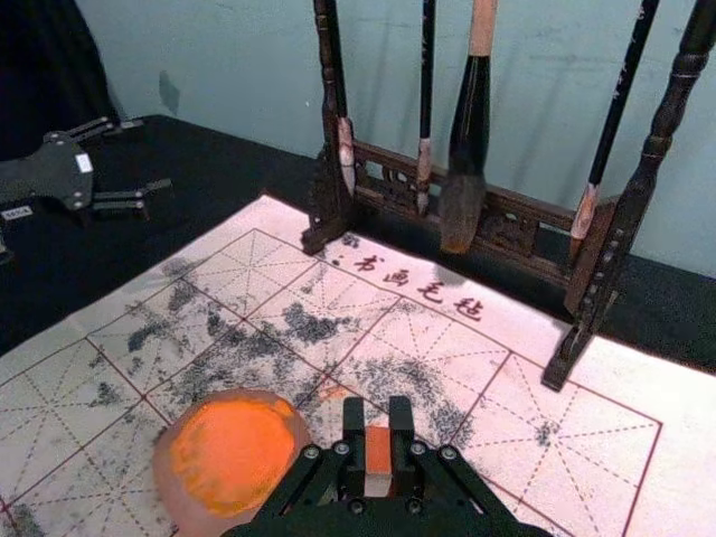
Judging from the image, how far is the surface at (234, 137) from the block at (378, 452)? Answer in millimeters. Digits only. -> 628
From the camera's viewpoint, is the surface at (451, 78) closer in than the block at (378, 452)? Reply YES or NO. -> NO
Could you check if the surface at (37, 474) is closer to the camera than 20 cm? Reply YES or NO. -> NO
